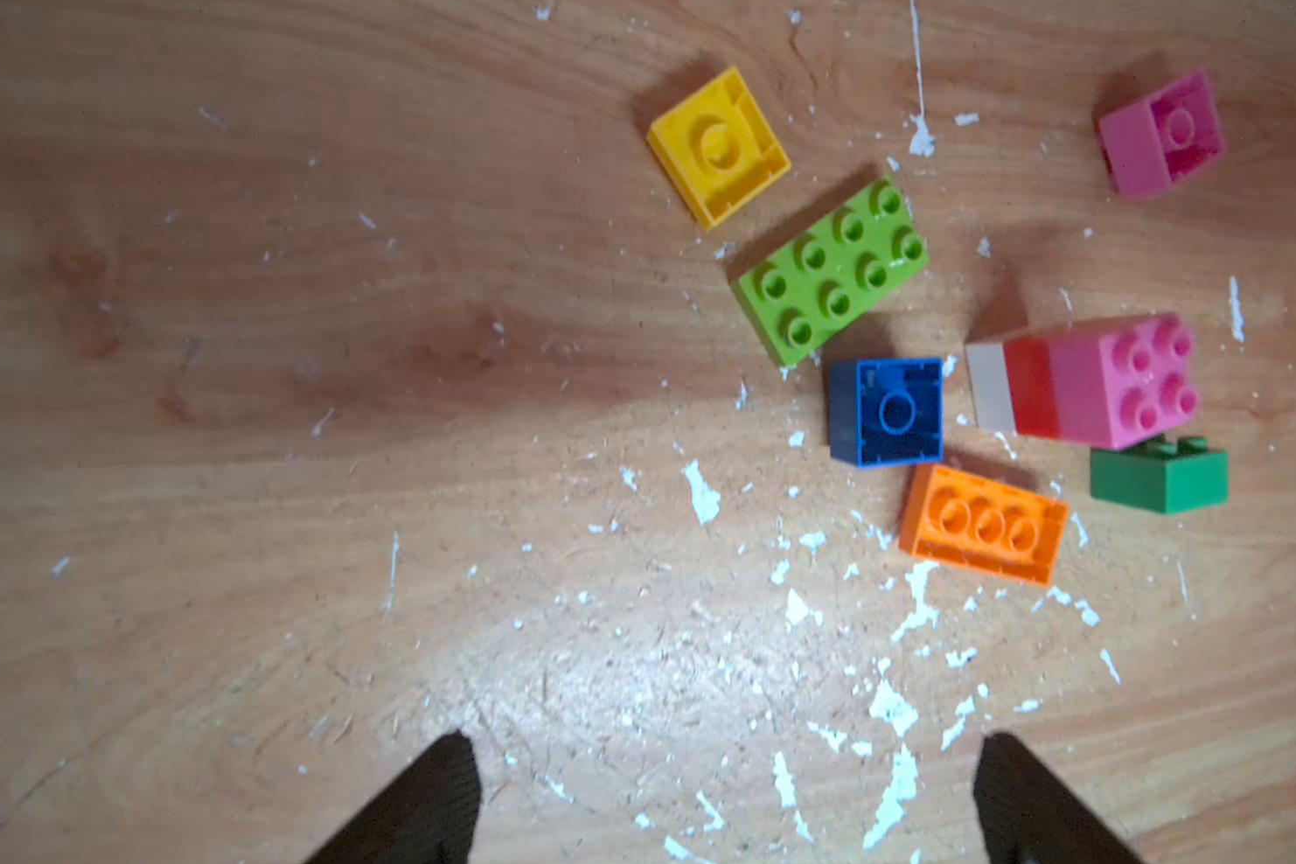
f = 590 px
> For my lab report, what is the width of the lime brick near column 862, row 252 (centimeters)? Roughly is fine.
3 centimeters
> Can you tell how far the lime brick near column 862, row 252 is from the camera (centimeters)? Roughly is fine.
19 centimeters
> For the orange brick near column 978, row 525 and the yellow lego brick near column 716, row 146, which is farther from the camera?
the orange brick
> So how long's the lime brick near column 862, row 252 (centimeters)? Roughly is fine.
7 centimeters
